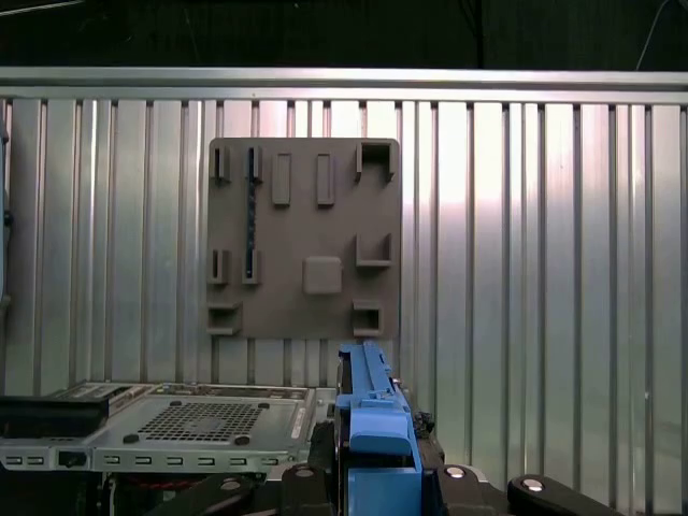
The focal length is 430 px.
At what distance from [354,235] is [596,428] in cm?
33.8

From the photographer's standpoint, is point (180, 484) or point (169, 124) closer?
point (180, 484)

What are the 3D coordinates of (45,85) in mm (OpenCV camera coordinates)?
(-334, -198, 470)

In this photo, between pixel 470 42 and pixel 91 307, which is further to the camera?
pixel 470 42

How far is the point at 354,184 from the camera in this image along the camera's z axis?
45.6cm

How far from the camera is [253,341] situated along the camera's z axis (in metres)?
0.464

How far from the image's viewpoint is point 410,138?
46.8 cm

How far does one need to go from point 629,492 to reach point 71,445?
544mm

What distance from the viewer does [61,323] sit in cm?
46.2

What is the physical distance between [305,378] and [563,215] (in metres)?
0.335

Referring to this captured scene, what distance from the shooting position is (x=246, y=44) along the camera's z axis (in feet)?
4.182

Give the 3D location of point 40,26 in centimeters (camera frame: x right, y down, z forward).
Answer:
(-91.4, -71.1, 126.6)

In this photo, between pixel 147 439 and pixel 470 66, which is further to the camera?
pixel 470 66

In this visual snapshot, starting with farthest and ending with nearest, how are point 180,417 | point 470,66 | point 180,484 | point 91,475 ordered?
point 470,66, point 91,475, point 180,417, point 180,484

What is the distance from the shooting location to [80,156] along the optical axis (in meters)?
0.466

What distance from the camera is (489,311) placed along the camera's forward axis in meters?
0.463

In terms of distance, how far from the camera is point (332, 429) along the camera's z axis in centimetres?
14.4

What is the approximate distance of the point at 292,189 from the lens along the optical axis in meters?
0.454

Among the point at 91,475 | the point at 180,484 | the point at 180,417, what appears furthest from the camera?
the point at 91,475

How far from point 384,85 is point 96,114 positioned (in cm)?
32.1

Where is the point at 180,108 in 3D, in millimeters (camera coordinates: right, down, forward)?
(-182, -171, 468)

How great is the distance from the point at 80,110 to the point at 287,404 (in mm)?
394

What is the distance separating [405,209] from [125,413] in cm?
33.4
